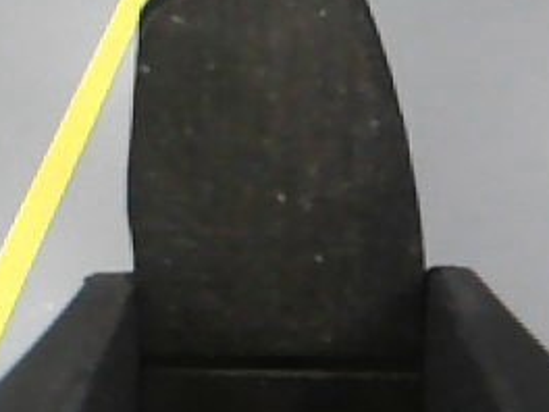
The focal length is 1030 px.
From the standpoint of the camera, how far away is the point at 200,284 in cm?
12.4

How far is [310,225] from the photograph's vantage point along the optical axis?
0.572 ft

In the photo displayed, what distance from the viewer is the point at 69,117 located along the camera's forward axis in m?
1.563

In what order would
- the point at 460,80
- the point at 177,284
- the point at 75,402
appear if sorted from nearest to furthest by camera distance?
the point at 75,402, the point at 177,284, the point at 460,80

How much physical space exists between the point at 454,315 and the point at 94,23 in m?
1.941

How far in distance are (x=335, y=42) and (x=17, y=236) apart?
1.254m

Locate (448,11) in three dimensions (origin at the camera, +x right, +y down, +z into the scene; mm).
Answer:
(345, -386, 2009)

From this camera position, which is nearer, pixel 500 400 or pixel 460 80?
pixel 500 400

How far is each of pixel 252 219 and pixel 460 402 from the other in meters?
0.083

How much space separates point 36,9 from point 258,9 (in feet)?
6.321

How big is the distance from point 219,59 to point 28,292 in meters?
1.173

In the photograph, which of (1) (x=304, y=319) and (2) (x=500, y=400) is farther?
(1) (x=304, y=319)

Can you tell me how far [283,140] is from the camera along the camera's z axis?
0.583ft

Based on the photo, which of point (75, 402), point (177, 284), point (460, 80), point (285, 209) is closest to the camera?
point (75, 402)

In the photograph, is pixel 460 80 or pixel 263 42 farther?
pixel 460 80

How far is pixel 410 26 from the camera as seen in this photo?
197.2 centimetres

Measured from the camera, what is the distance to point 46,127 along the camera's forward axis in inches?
60.88

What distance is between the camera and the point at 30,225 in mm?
1395

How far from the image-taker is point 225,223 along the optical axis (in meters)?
0.180

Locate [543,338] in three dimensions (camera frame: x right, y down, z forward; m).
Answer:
(0.365, 0.178, 1.424)

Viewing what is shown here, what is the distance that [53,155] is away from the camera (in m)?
1.504

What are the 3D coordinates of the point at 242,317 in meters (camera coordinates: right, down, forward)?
(-0.004, 0.013, 0.126)
